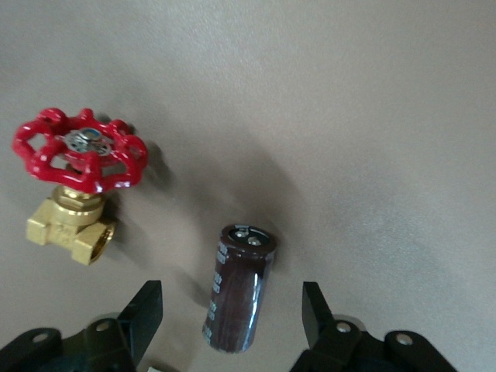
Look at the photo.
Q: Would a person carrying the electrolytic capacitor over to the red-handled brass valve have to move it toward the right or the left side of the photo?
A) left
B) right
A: A
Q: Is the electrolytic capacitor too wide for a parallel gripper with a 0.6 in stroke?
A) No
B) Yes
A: B
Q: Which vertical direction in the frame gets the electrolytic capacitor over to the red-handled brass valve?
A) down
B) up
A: B
